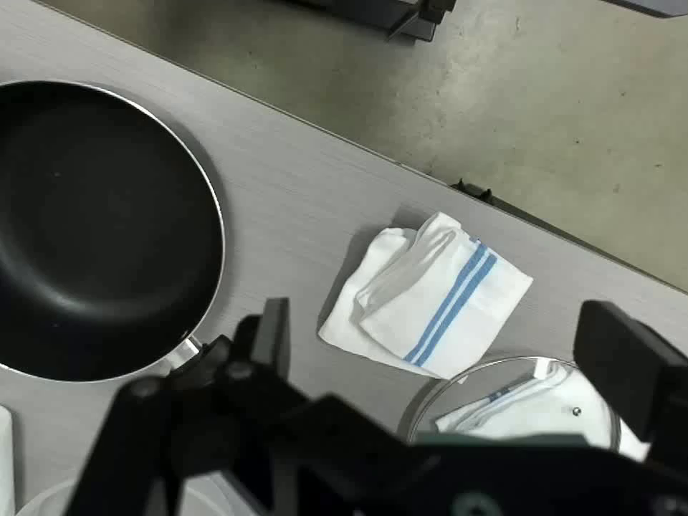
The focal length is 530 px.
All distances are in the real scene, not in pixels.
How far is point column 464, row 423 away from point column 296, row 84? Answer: 94.4 cm.
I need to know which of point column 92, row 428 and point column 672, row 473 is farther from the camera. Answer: Point column 92, row 428.
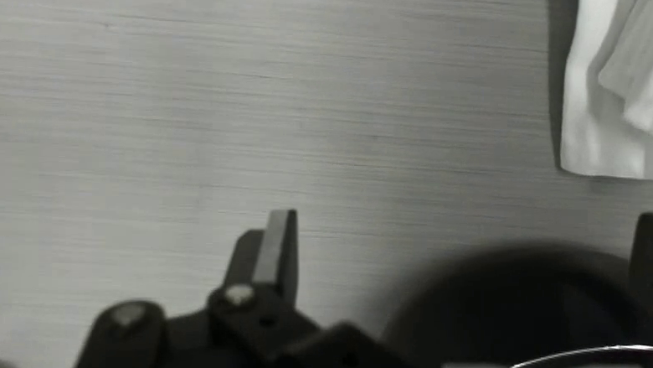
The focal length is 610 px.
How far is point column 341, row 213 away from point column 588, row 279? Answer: 18.0 cm.
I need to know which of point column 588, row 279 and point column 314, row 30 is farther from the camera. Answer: Point column 588, row 279.
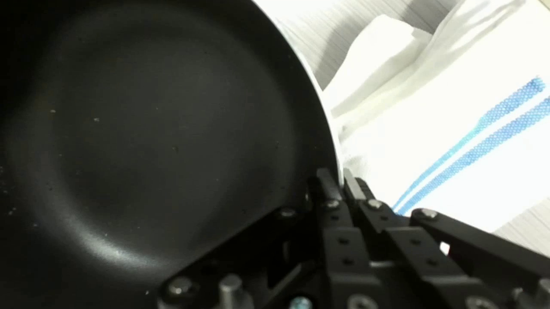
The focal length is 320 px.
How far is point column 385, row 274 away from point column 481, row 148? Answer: 16.7 cm.
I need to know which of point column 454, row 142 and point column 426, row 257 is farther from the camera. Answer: Point column 454, row 142.
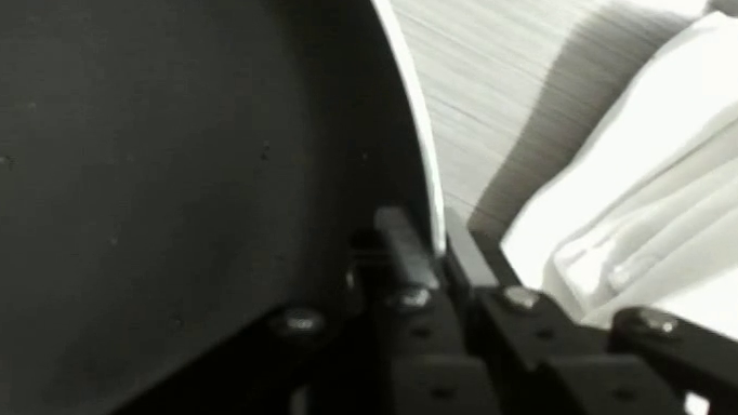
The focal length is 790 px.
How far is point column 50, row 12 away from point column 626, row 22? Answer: 16.9 cm.
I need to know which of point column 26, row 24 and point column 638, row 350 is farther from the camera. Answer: Point column 26, row 24.
